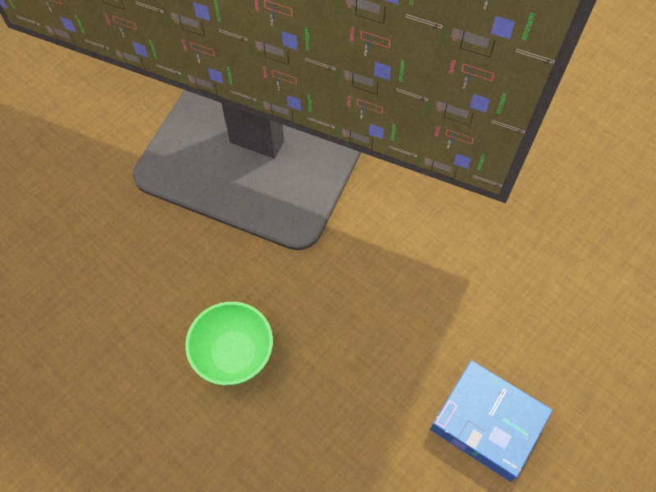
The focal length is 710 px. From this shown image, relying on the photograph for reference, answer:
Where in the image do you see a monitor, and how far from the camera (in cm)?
(326, 83), 60.5 cm

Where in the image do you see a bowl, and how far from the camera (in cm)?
(229,343), 68.5 cm

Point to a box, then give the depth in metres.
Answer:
[491, 421], 0.628 metres

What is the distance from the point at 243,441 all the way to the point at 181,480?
0.207ft

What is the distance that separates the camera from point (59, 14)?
68.4 cm

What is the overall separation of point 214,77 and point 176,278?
20.5 centimetres

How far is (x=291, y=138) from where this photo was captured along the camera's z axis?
30.90 inches

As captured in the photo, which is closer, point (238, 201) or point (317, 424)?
point (317, 424)

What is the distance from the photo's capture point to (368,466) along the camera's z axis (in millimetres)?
637

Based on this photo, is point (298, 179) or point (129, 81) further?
point (129, 81)

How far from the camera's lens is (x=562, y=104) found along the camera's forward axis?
818 mm

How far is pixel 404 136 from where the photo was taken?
0.624m

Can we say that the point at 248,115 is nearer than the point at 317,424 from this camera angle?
No

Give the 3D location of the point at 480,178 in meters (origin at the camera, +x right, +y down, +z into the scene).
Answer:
(0.136, -0.061, 0.632)

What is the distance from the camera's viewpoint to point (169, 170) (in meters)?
0.767

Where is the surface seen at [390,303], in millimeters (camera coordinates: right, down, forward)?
(63, 58, 707)

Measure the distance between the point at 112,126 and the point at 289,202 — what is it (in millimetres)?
231

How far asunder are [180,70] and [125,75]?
0.618 feet

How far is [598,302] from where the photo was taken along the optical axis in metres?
0.708

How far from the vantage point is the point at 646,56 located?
850 mm
